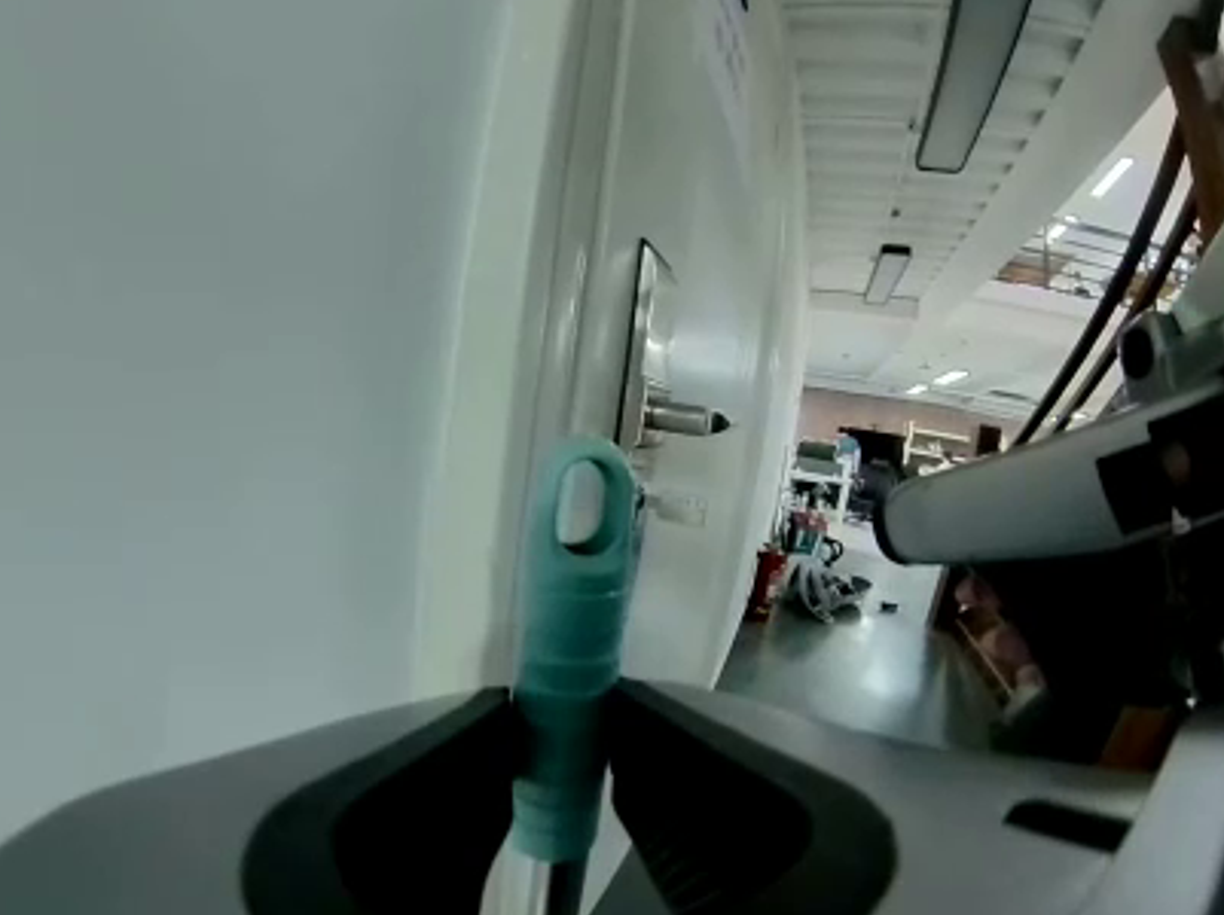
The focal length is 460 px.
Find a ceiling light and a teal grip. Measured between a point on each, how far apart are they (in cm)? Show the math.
Ceiling light: at (889, 263), depth ≈ 249.6 cm
Teal grip: at (578, 584), depth ≈ 9.7 cm
Difference across the image ≈ 248.6 cm
Depth difference = 249.6 − 9.7 = 239.9 cm
Distance = √(difference across the image² + depth difference²) = √(248.6² + 239.9²) = 345.5 cm
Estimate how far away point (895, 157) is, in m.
1.87
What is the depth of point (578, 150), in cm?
19.0
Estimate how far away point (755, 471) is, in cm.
120.0
